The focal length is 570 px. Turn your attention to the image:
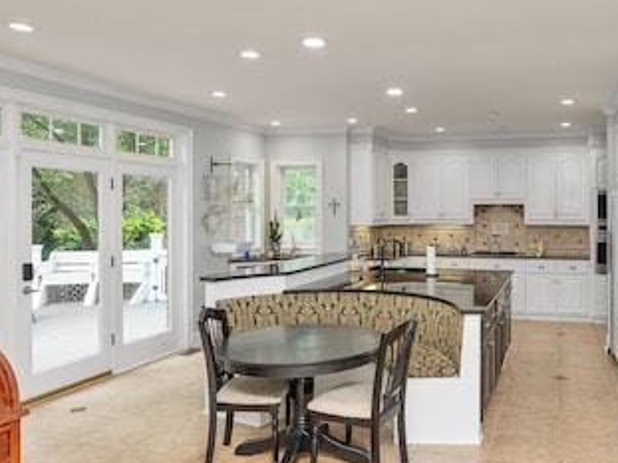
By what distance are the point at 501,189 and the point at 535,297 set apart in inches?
62.7

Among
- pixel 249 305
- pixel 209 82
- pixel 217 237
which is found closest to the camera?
pixel 249 305

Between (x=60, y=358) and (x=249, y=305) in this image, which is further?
(x=60, y=358)

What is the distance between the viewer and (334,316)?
4.32m

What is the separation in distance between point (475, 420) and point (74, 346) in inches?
142

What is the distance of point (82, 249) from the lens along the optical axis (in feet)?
18.2

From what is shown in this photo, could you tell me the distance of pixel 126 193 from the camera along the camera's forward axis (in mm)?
5947

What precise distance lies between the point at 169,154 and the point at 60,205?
1.40 meters

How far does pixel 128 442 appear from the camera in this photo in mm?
4109

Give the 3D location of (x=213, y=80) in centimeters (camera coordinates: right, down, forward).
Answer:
(-77, -129, 516)

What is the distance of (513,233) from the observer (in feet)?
26.8

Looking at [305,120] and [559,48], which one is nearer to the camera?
[559,48]

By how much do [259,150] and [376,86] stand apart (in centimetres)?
290

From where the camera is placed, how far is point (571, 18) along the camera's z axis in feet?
10.3

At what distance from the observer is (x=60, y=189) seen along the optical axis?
5.35 metres

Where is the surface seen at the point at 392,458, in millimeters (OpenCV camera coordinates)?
(533, 1408, 3541)

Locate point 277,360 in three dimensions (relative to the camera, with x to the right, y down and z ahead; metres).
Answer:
(-0.14, 0.68, 3.12)

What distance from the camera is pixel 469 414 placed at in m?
3.65

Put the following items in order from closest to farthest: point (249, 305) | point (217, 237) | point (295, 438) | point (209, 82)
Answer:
point (295, 438)
point (249, 305)
point (209, 82)
point (217, 237)

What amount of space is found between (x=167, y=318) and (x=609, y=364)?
457 centimetres

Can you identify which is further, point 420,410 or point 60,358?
point 60,358

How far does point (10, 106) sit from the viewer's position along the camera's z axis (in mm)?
4927

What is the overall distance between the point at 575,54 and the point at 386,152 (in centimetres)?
436
